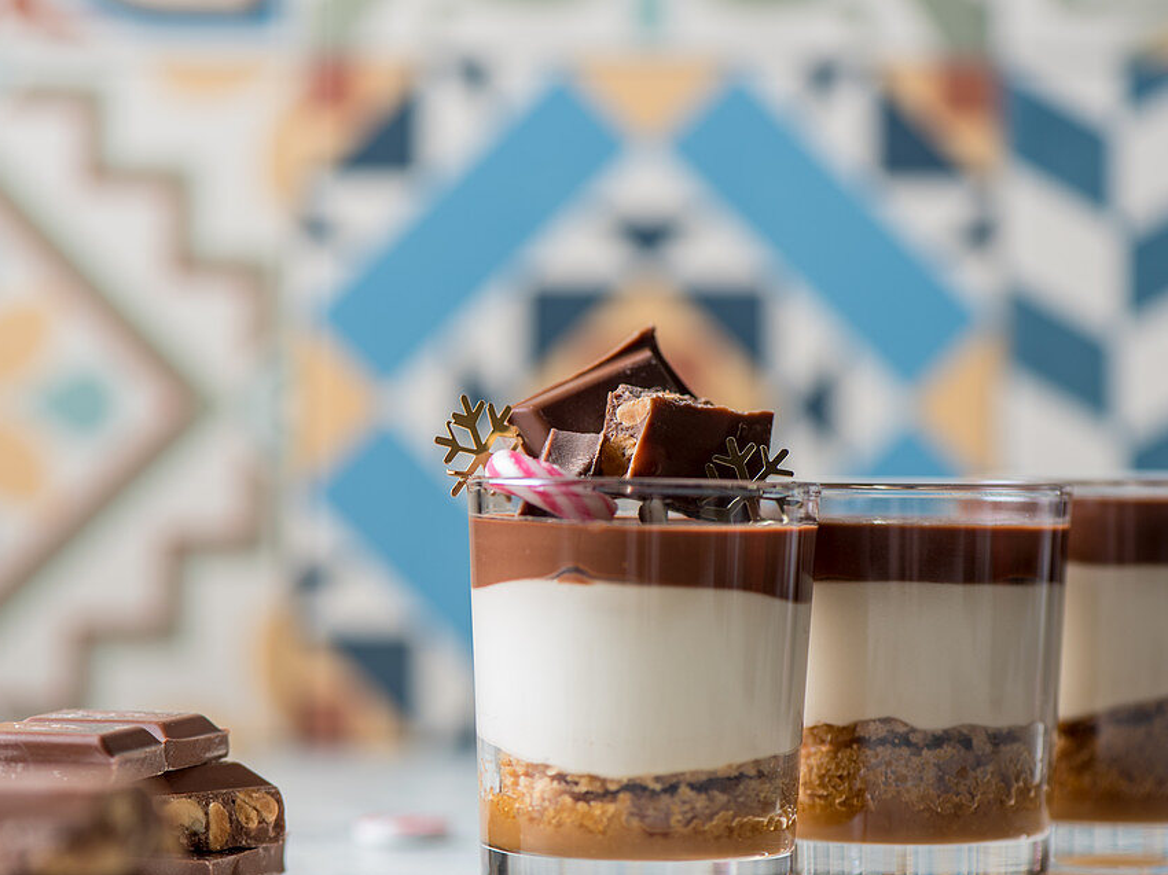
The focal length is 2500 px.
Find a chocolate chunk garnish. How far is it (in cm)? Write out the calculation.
Pixel: (595, 390)
Edge pixels: (518, 427), (663, 357)
Size in pixels = √((663 − 518)² + (427 − 357)²) = 161 px
True size ≈ 3.1 cm
Distance = focal length × true size / size in pixels = 2500 × 3.1 / 161 = 48.1 cm
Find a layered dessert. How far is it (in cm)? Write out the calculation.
Pixel: (638, 627)
Edge pixels: (628, 341), (647, 857)
Size in pixels = √((647 − 628)² + (857 − 341)²) = 516 px
True size ≈ 9.4 cm
Distance = focal length × true size / size in pixels = 2500 × 9.4 / 516 = 45.5 cm
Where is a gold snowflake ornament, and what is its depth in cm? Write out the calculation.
Pixel: (474, 438)
Edge pixels: (452, 495), (492, 407)
Size in pixels = √((492 − 452)² + (495 − 407)²) = 97 px
True size ≈ 1.8 cm
Distance = focal length × true size / size in pixels = 2500 × 1.8 / 97 = 46.4 cm
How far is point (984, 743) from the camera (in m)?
0.476
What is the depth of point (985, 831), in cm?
47.7
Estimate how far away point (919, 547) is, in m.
0.475
